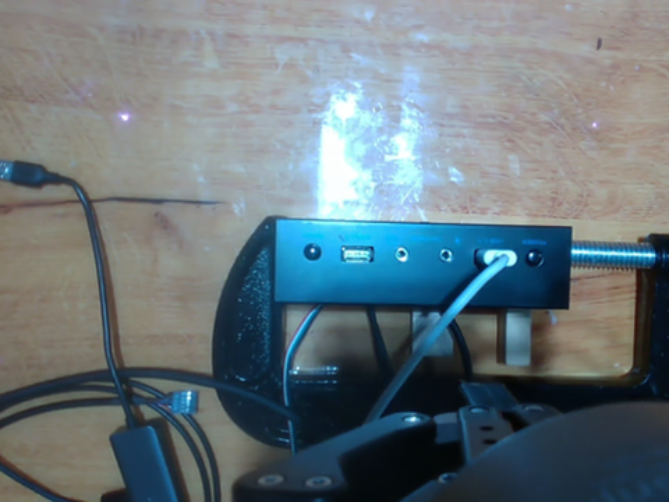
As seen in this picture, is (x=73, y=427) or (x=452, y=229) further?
(x=73, y=427)

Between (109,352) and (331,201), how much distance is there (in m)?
0.162

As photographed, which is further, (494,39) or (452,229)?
(494,39)

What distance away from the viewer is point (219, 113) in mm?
392

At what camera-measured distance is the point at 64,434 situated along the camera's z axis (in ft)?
1.305

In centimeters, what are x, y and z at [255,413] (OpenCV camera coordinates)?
(-4.6, 9.6, 37.7)

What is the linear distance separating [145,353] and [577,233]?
0.914 feet

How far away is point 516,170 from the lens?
1.275ft

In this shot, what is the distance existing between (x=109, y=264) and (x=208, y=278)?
0.197 ft

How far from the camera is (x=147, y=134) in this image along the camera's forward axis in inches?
15.50

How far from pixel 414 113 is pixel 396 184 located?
4.5 centimetres

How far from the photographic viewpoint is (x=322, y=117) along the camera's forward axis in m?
0.391

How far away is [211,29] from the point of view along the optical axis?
392 millimetres

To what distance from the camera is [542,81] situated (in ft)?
1.270

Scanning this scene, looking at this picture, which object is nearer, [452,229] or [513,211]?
[452,229]

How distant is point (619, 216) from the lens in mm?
388

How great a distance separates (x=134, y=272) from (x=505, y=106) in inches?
9.87

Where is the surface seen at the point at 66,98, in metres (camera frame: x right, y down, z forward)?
(-0.161, -0.092, 0.394)

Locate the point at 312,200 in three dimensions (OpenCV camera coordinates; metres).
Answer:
(-0.013, -0.032, 0.392)

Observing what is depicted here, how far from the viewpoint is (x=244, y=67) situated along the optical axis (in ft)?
1.285

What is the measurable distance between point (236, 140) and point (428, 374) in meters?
0.187
